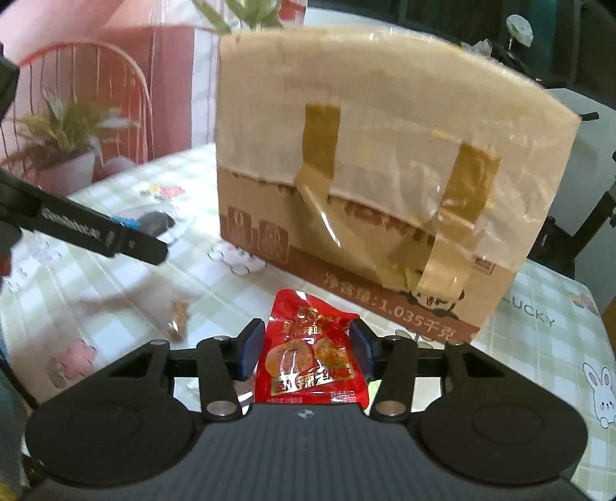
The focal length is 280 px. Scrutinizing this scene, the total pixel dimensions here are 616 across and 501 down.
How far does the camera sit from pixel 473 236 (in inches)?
6.64

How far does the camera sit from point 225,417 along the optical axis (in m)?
0.05

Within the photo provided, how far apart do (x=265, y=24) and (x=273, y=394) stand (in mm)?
834

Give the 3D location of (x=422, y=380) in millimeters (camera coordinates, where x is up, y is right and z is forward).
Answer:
(-97, 90, 194)

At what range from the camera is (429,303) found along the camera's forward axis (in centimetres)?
21.4

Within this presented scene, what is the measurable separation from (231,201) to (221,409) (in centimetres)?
24.8

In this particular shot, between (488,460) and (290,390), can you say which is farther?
(290,390)

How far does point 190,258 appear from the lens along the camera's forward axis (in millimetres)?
293

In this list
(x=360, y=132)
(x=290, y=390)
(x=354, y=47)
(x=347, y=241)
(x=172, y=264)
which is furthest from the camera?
(x=172, y=264)

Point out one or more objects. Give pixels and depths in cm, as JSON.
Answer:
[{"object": "red pouch", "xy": [312, 355], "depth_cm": 12.1}, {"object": "small brown wrapped candy", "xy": [177, 316], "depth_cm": 22.9}]

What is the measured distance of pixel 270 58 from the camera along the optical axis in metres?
0.18

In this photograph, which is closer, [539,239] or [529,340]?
[529,340]

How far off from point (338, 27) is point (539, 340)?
13.83 inches

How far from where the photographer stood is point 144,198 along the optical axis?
395 mm

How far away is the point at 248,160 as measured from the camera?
240 mm

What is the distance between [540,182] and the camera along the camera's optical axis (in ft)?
0.42

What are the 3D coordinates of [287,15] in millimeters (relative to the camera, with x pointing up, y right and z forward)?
(688, -52, 614)

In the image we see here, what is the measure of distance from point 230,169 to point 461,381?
0.25 meters
